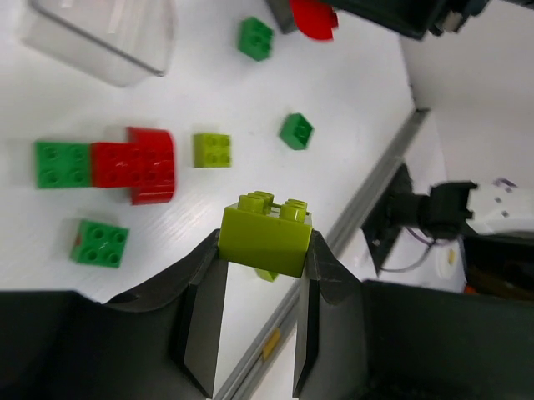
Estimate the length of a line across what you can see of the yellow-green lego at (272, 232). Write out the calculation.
Real size ≈ 3.4 cm
Edges: (222, 221), (308, 241)
Size in the image = √((308 − 222)² + (241 − 221)²) = 88 px
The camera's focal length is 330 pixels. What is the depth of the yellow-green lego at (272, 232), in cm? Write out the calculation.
Depth = focal length × real size / size in the image = 330 × 3.4 / 88 = 12.8 cm
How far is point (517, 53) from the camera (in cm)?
57.6
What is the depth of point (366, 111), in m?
0.538
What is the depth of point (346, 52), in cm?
48.8
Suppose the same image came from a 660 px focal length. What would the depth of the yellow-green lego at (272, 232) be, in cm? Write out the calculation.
Depth = focal length × real size / size in the image = 660 × 3.4 / 88 = 25.5 cm
